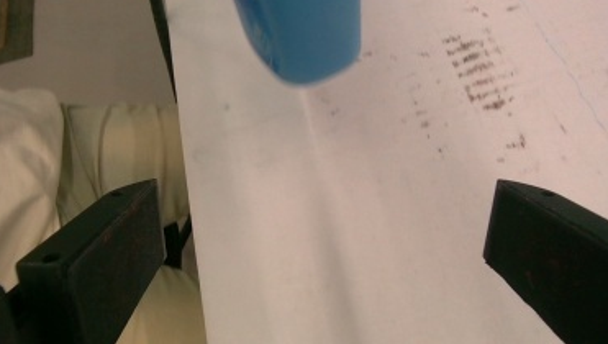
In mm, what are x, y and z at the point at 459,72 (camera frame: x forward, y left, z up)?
(284, -122, 78)

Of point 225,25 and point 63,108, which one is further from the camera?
point 63,108

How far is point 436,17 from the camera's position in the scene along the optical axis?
30.3 cm

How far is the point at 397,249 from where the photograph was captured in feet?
0.79

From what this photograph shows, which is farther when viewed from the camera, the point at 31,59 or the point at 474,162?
the point at 31,59

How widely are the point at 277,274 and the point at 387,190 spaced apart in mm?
96

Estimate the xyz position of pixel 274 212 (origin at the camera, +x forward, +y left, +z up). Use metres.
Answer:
(0.254, 0.021, -0.029)

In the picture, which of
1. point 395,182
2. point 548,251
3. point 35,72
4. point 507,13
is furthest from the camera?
point 35,72

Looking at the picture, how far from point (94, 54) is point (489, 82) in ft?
3.66

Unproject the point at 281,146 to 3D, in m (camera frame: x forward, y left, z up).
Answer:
(0.271, 0.018, 0.019)

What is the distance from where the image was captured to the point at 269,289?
23.5 centimetres

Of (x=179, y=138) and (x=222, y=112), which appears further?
(x=179, y=138)

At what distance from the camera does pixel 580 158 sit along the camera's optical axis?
10.05 inches

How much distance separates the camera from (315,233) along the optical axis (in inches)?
9.70

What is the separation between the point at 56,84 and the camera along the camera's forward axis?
100.5 centimetres

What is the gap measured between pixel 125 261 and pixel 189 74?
254 mm

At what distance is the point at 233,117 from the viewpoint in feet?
0.93

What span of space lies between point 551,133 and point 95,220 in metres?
0.29

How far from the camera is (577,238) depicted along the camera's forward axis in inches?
2.85

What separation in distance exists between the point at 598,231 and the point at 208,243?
220 mm

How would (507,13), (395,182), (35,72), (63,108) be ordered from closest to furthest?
1. (395,182)
2. (507,13)
3. (63,108)
4. (35,72)

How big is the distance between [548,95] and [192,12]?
30.4 cm

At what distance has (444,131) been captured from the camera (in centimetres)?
26.8
